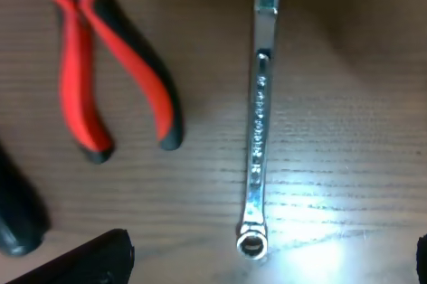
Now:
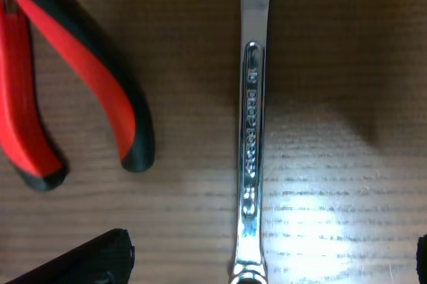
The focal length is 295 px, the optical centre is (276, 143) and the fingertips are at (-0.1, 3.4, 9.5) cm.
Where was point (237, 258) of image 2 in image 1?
[244, 220]
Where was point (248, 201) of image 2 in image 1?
[255, 174]
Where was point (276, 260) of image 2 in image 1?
[274, 223]
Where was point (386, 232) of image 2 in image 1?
[361, 204]
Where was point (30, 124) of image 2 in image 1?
[90, 112]
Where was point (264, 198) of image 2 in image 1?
[267, 174]
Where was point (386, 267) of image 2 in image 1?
[361, 231]
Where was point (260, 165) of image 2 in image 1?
[264, 148]
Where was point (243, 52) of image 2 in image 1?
[254, 61]
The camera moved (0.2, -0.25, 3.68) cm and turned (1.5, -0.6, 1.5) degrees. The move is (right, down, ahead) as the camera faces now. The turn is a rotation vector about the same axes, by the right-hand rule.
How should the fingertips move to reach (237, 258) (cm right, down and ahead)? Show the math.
Match in image 1: (244, 220)
Lens distortion: small
Corrected for the turn = (244, 220) rotated by (-1.5, 0.6, -1.5) degrees = (249, 229)
Shift in y = 229 - 258 = -29 px
Pixels from centre = 229 - 143 = 86 px
Depth = (focal length × move down - pixels from centre × move ahead) / shift = (295 × (-0.25) - 86 × 3.68) / (-29) = (-73.75 - 316.48) / (-29) = -390.23 / (-29) = 13.5 cm
Right of the camera = (x - centre x) × depth / focal length = (237 - 276) × 13.5 / 295 = -1.8 cm
Down from the camera = (y - centre y) × depth / focal length = (258 - 143) × 13.5 / 295 = 5.3 cm
From the fingertips = (right, down, depth) - fingertips = (-1.8, 5.3, 13.5) - (-0.1, 3.4, 9.5) = (-1.7, 1.9, 4.0) cm
If I closed now, would that point be between the fingertips? no
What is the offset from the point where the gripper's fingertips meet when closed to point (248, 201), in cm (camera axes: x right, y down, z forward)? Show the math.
Match in image 1: (255, 174)
Lens distortion: small
Corrected for the turn = (255, 174) rotated by (-1.5, 0.6, -1.5) degrees = (259, 182)
Shift in y = 182 - 201 = -19 px
Pixels from centre = 182 - 143 = 39 px
Depth = (focal length × move down - pixels from centre × move ahead) / shift = (295 × (-0.25) - 39 × 3.68) / (-19) = (-73.75 - 143.52) / (-19) = -217.27 / (-19) = 11.4 cm
Right of the camera = (x - centre x) × depth / focal length = (248 - 276) × 11.4 / 295 = -1.1 cm
Down from the camera = (y - centre y) × depth / focal length = (201 - 143) × 11.4 / 295 = 2.2 cm
From the fingertips = (right, down, depth) - fingertips = (-1.1, 2.2, 11.4) - (-0.1, 3.4, 9.5) = (-1.0, -1.2, 1.9) cm
If I closed now, would that point be between the fingertips? no
